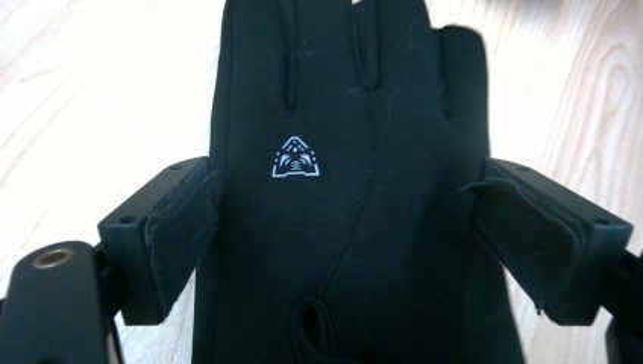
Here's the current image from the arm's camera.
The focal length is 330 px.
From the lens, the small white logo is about 12 centimetres away.
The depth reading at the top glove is 11 centimetres.
